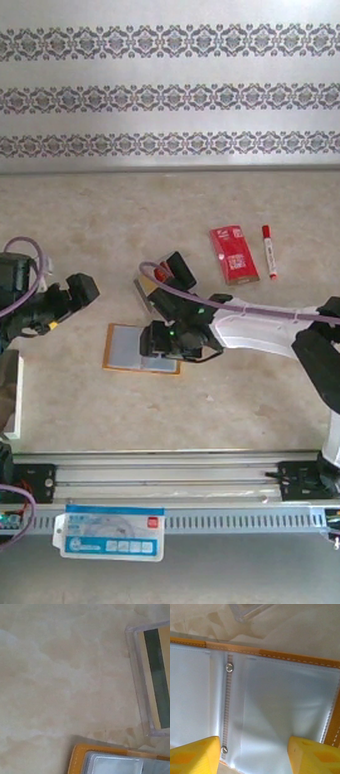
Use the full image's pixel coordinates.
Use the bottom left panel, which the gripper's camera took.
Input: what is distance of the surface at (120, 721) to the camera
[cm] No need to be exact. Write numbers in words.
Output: Twenty-three centimetres.
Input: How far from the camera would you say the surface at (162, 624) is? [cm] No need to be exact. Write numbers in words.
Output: Twenty-three centimetres.
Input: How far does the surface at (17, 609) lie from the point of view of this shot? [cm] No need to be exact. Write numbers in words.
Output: Eighteen centimetres.
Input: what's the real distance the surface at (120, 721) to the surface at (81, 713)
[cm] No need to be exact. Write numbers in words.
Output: Four centimetres.
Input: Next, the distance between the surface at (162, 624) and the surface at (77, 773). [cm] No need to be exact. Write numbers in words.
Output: Fourteen centimetres.
